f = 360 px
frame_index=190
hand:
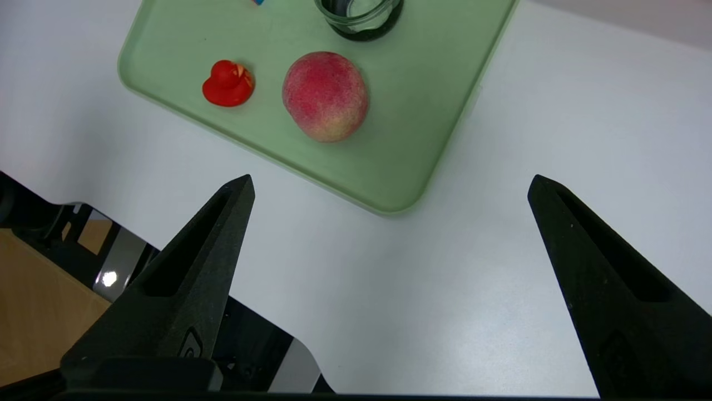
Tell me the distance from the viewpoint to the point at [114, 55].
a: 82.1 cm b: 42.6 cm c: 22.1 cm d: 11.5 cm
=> b
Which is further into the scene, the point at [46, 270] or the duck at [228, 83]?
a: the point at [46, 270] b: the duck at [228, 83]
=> a
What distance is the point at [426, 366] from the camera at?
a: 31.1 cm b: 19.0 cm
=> a
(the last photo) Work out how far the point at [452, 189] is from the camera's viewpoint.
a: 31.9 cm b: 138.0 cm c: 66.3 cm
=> a
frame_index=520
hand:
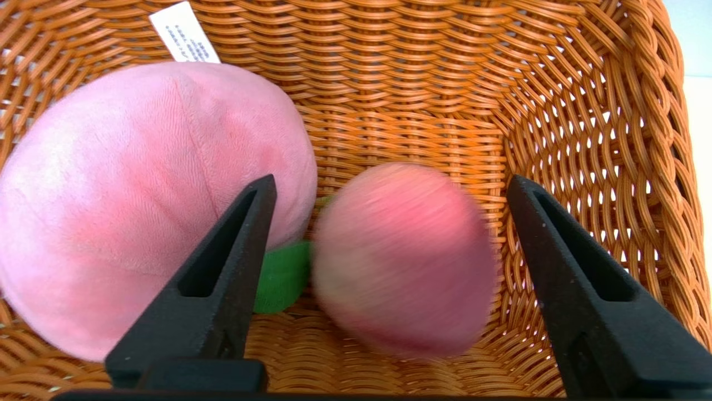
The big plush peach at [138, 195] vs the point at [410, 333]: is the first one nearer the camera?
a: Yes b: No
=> a
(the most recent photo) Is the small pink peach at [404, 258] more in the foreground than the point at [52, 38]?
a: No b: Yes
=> b
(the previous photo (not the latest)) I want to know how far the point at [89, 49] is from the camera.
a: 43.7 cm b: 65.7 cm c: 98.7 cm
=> a
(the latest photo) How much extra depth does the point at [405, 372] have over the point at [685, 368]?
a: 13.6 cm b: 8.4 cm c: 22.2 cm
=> b
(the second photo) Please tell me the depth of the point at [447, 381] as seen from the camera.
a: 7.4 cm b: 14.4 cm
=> b
